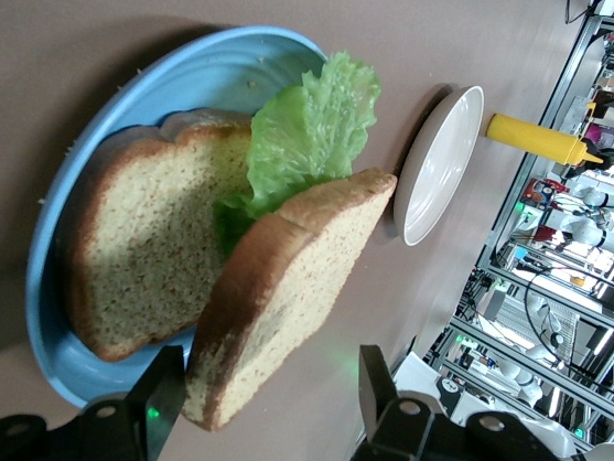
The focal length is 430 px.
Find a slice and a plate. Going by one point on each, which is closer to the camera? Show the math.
Slice: pixel (281, 280), depth ≈ 15.3 cm
Plate: pixel (233, 70), depth ≈ 19.5 cm
Depths: 15.3 < 19.5
Closer to the camera: slice
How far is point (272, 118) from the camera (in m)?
0.19
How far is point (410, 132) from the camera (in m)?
0.45
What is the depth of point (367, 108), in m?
0.22
